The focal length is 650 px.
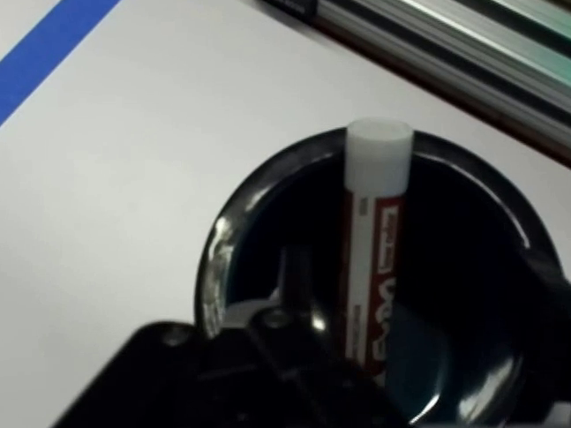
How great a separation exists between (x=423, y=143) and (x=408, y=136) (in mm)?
18

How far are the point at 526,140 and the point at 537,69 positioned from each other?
0.04 meters

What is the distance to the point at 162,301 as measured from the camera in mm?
269

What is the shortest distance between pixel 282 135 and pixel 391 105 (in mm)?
54

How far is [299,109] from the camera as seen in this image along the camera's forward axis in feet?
0.99

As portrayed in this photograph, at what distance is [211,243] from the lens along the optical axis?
0.18m

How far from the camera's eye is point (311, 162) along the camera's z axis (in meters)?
0.19

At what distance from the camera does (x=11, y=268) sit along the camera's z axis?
0.27m

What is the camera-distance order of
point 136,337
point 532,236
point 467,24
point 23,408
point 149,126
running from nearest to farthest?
point 136,337 → point 532,236 → point 23,408 → point 467,24 → point 149,126

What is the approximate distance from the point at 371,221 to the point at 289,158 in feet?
0.10

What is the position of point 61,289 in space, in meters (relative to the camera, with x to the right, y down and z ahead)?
(-0.093, 0.031, 0.270)

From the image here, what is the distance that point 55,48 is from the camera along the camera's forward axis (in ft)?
1.02

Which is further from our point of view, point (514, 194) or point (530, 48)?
point (530, 48)

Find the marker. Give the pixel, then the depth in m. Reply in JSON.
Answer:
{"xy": [374, 244], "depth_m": 0.189}

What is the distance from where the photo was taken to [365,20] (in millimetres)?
304

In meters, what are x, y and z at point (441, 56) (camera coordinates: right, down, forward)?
(0.071, -0.072, 0.294)

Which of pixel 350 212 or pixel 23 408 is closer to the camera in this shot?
pixel 350 212

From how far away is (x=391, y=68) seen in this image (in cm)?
31.7
